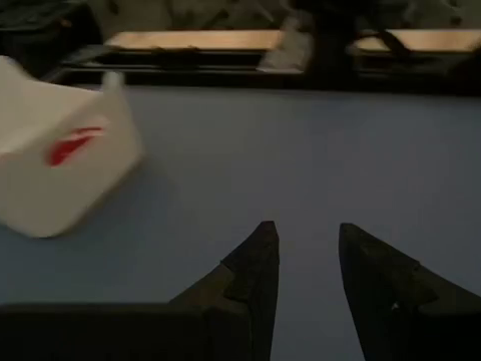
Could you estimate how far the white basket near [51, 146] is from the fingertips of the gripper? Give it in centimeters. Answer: 21.2 cm
